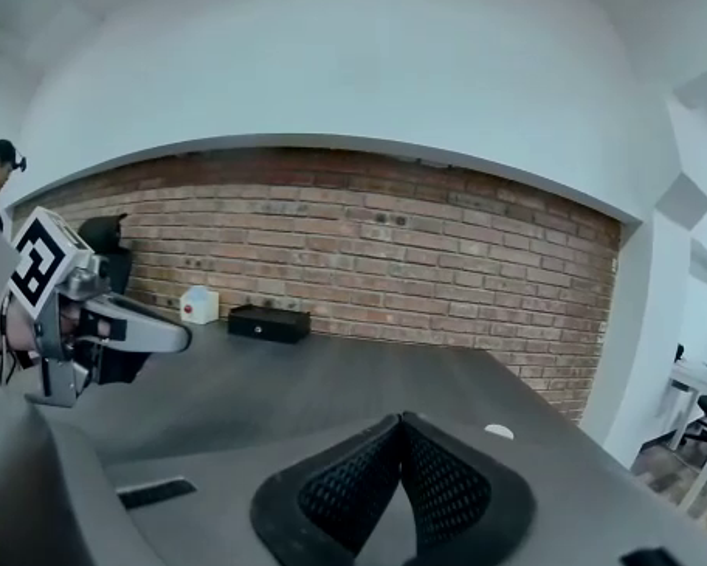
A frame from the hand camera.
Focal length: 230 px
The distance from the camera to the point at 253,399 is forty-two centimetres.
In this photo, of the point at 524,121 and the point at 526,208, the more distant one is the point at 526,208.
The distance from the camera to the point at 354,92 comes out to sixty-nine centimetres.
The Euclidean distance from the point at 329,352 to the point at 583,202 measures one hundred thirteen centimetres.
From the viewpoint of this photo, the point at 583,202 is sixty-four centimetres away.
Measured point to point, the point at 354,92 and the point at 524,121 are sixty-one centimetres apart.
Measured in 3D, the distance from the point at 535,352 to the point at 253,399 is one hundred two centimetres.
